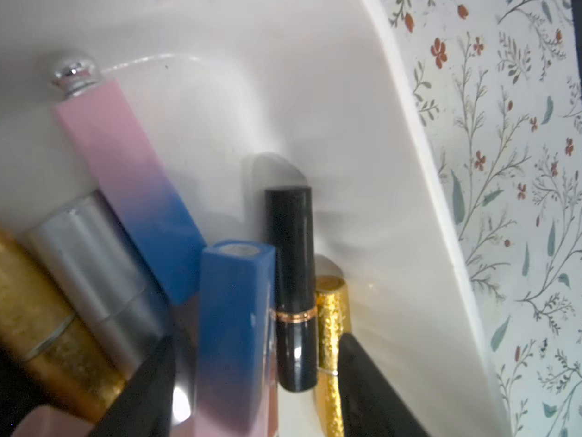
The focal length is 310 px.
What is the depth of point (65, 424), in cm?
8.1
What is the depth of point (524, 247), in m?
0.25
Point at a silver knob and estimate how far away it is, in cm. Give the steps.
Pixel: (73, 70)
Edges: (53, 83), (93, 60)
Size in pixels = sqrt((93 - 53)^2 + (83 - 60)^2) = 46 px
Physical size: about 1.2 cm
Distance = focal length * physical size / size in pixels = 310 * 1.2 / 46 = 8.1 cm
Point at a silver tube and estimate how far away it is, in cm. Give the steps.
Pixel: (98, 271)
Edges: (60, 210), (190, 414)
Size in pixels = sqrt((190 - 60)^2 + (414 - 210)^2) = 242 px
Physical size: about 6.9 cm
Distance = focal length * physical size / size in pixels = 310 * 6.9 / 242 = 8.8 cm
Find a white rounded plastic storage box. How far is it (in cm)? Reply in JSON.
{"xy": [406, 98], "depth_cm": 8.3}
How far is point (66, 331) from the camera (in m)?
0.09
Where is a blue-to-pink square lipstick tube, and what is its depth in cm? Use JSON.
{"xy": [232, 309], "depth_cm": 8.7}
